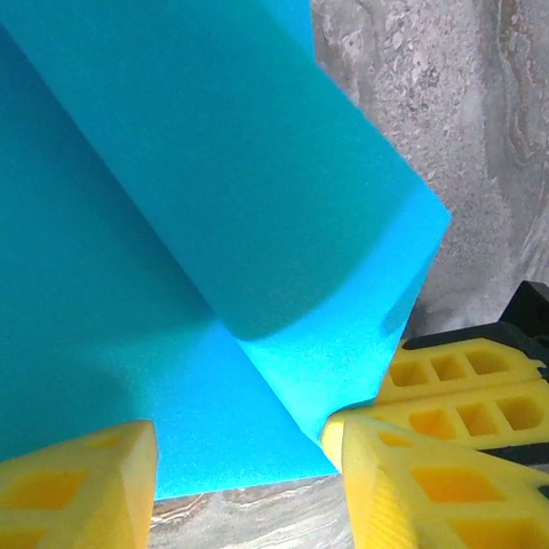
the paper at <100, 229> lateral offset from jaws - left 2.5 centimeters
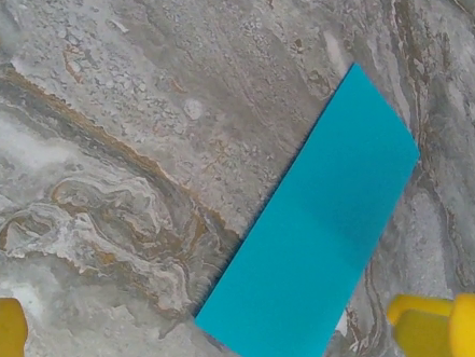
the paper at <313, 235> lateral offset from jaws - right 5.1 centimeters
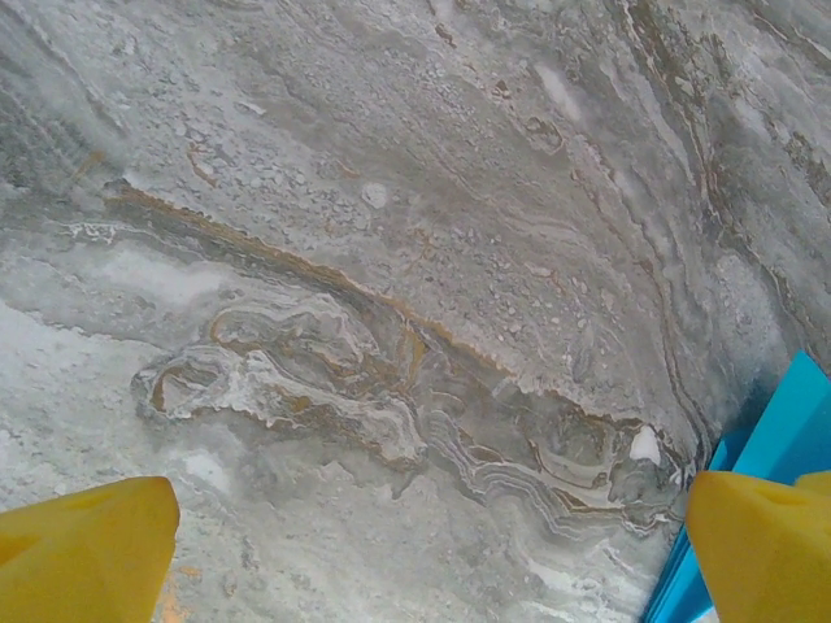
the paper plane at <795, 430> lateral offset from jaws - right 20.1 centimeters
